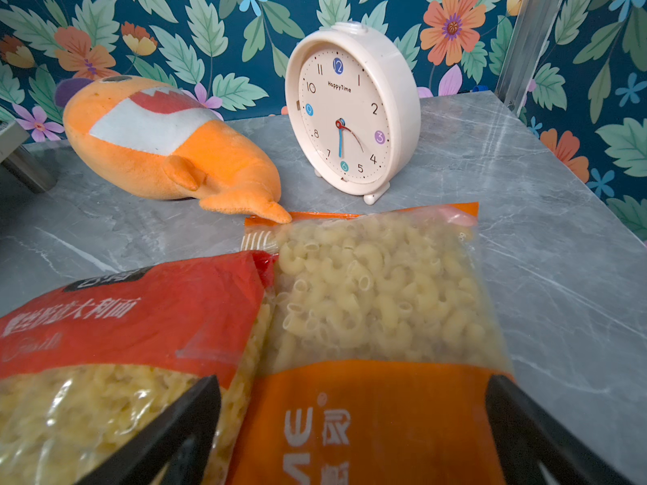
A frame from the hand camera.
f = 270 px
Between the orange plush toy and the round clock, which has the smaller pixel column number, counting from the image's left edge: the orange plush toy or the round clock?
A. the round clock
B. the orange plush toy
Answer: B
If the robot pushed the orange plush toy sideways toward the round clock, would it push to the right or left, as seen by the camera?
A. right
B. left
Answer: A
